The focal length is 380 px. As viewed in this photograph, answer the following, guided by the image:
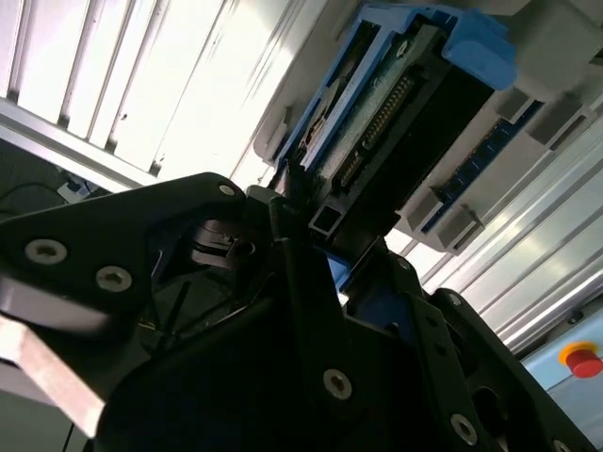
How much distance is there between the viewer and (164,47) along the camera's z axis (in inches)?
10.86

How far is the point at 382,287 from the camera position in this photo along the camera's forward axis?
0.375 feet

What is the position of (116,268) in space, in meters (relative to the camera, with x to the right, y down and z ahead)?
(-0.034, 0.008, 0.070)

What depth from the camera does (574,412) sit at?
17.47 inches

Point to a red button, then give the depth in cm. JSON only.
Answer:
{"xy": [580, 360], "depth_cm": 37.1}

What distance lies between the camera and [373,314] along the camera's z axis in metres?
0.112

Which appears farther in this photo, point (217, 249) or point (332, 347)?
point (217, 249)

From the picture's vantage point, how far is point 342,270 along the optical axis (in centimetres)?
12.3

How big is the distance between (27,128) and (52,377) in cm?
32.7

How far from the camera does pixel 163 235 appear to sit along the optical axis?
0.288ft

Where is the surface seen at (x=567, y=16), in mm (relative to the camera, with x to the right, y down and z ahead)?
(95, -74, 132)

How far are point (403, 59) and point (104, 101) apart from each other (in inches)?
10.62

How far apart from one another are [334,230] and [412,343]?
0.153 ft

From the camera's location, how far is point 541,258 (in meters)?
0.367

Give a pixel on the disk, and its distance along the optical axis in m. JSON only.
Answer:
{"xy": [396, 104], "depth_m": 0.108}

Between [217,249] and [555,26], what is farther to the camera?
[555,26]

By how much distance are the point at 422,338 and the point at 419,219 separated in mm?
245

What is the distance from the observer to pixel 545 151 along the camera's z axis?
30.1 centimetres

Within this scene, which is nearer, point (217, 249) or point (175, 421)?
point (175, 421)
